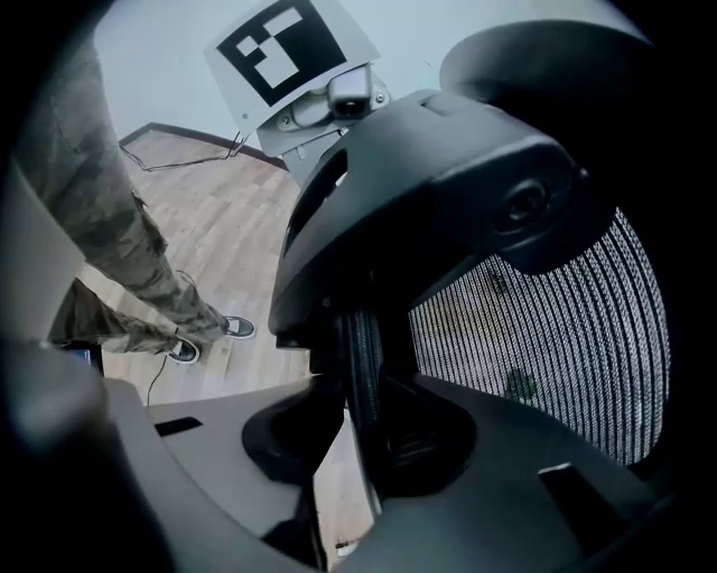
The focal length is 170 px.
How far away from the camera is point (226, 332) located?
0.68 meters

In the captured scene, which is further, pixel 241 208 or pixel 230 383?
pixel 241 208

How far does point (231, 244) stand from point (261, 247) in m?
0.19

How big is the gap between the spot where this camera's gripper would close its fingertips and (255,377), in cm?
85.0

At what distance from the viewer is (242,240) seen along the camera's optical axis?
0.91 metres

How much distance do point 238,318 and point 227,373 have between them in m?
0.27

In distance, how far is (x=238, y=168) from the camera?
1.08m

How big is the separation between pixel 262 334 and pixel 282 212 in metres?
0.90

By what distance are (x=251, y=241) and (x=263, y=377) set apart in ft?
2.62

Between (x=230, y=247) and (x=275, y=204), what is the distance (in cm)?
52.2

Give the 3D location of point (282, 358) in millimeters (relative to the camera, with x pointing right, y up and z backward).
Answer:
(-401, -375, -792)

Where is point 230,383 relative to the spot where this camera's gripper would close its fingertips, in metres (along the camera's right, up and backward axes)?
(-0.593, -0.395, -0.495)

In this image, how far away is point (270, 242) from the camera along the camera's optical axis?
1011 mm

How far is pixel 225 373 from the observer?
61.0 cm

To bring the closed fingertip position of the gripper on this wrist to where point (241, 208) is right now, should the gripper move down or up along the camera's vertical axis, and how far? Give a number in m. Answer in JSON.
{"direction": "up", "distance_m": 0.595}

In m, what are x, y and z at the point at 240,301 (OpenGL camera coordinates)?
(-0.630, -0.080, -0.778)

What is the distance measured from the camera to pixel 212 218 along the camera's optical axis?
32.70 inches

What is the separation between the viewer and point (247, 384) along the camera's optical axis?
25.32 inches

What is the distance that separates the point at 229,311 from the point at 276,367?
372 mm

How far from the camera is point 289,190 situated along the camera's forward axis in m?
1.29

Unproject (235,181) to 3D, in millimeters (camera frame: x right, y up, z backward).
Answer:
(-972, 819, -1018)

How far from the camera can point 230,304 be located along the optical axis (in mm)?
742
